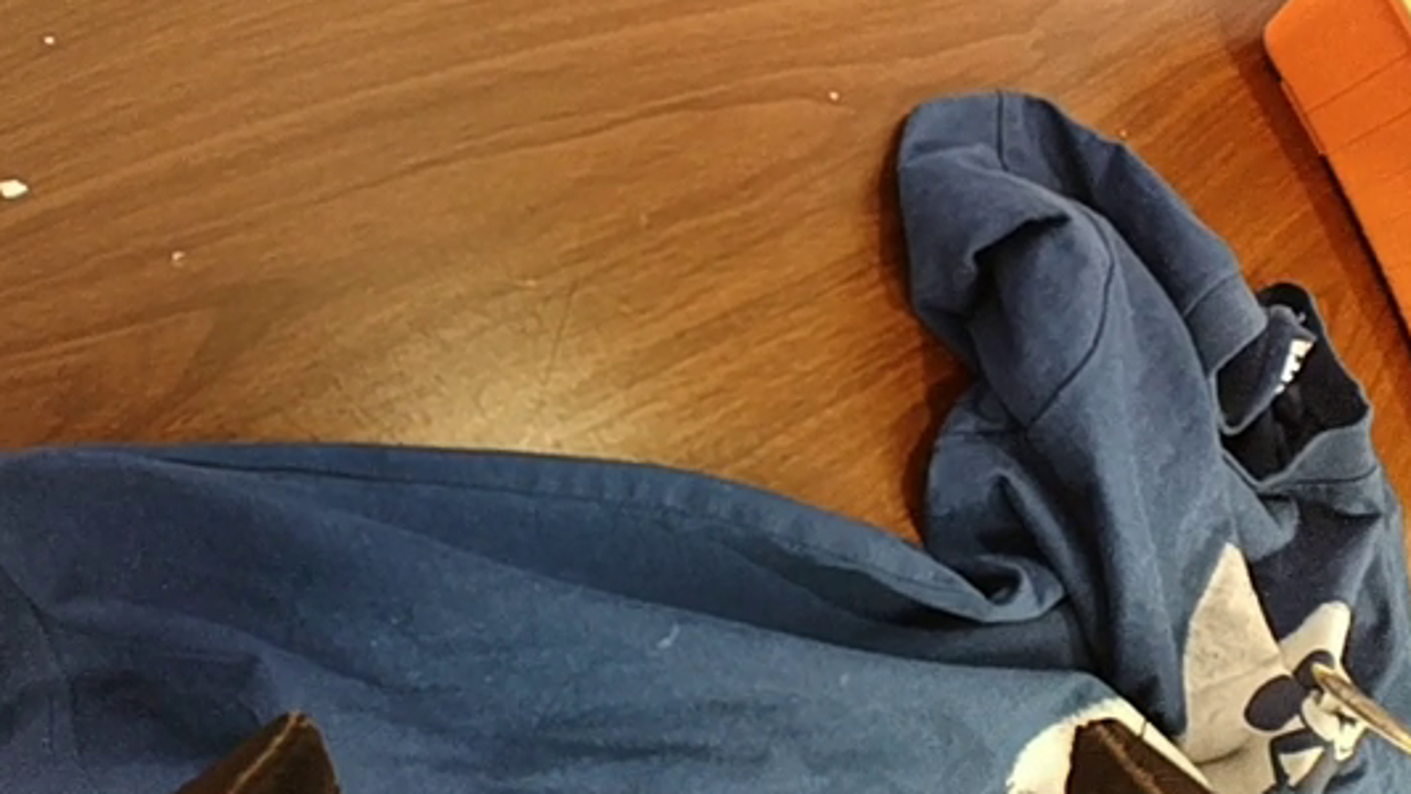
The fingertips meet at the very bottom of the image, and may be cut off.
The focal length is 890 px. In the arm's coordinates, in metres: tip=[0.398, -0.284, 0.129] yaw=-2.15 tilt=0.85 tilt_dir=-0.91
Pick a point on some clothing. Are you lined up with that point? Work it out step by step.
Clothing: pixel (610, 692)
Where the gripper would land if lowered straight down: (540, 717)
Offset right in the image ≈ 0.015 m
Offset up in the image ≈ 0.006 m
Image right, in the arm's axes = (cos(yaw), sin(yaw)) = (cos(-2.15), sin(-2.15)) = (-0.547, -0.837)
Image up, in the arm's axes = (-sin(yaw), cos(yaw)) = (0.837, -0.547)
Move = offset right × image right + offset up × image up = 0.015 × (-0.547, -0.837) + 0.006 × (0.837, -0.547) = (-0.003, -0.016) m
Target = tip + move = (0.398, -0.284) + (-0.003, -0.016) = (0.395, -0.300) m
Distance to move = √((-0.003)² + (-0.016)²) = 0.016 m
Lined up (within 0.02 m)? 0.016 < 0.02, so yes
